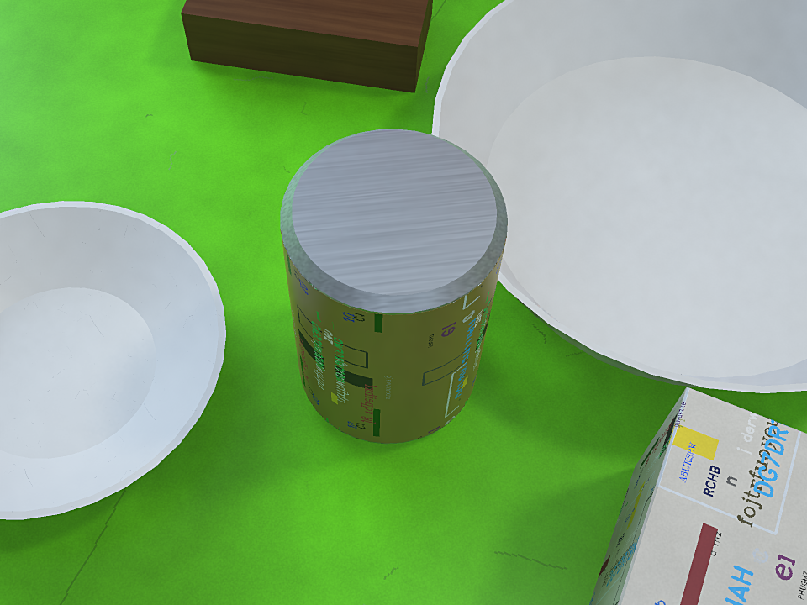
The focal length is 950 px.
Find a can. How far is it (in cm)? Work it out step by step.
Position in the image: (391, 280)
Endpoints: (285, 263), (491, 307)
Size in pixels = sqrt((491 - 285)**2 + (307 - 263)**2) = 211 px
Actual size ~ 7.1 cm
Depth = focal length * actual size / size in pixels = 950 * 7.1 / 211 = 32.0 cm
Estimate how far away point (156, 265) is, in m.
0.404
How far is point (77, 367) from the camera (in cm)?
39.1
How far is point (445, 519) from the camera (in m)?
0.367
